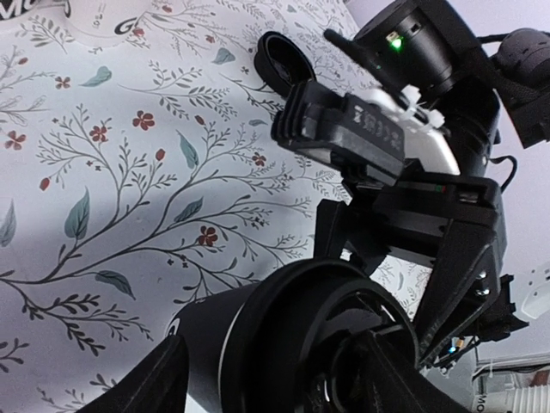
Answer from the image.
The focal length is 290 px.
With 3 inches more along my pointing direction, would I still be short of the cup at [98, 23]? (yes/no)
yes

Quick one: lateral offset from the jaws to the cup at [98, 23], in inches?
left 4.8 inches

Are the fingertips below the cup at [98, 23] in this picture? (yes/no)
yes

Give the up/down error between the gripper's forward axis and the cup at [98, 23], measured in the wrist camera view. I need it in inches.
up 5.3 inches

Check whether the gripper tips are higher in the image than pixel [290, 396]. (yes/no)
yes

